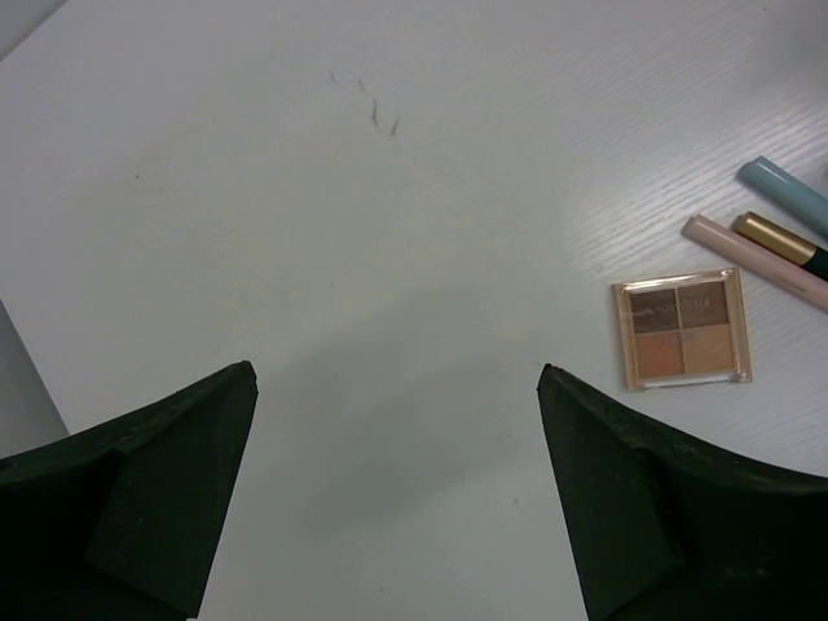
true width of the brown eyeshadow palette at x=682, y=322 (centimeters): 6.8
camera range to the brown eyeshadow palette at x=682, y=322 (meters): 0.299
